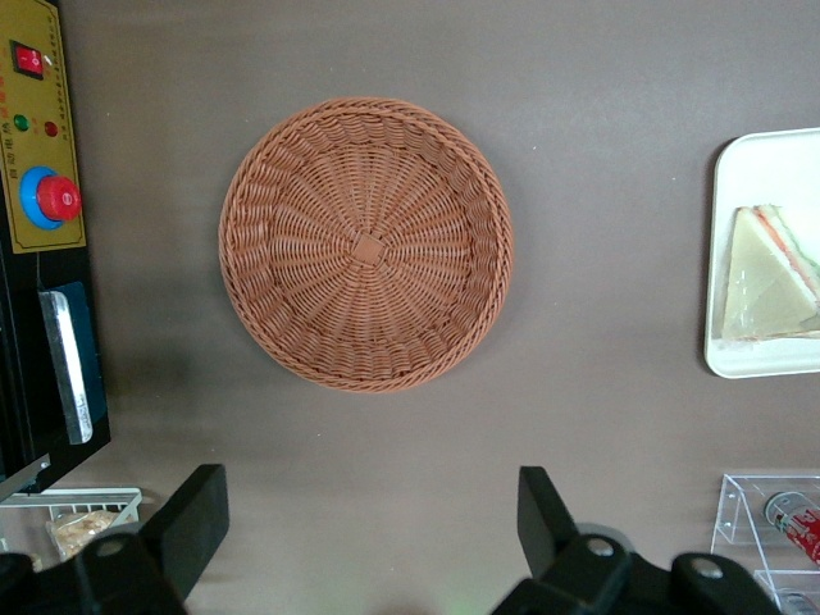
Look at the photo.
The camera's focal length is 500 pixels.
Compared to the sandwich, is the basket at (365, 231) more to the left or to the right in this photo?
Answer: Left.
Robot gripper fingers open to 50 centimetres: is the basket at (365, 231) narrow enough to fit between them?
Answer: Yes.
To put the basket at (365, 231) where the tray at (766, 167) is, should it go right or left in the photo?
Answer: Right.
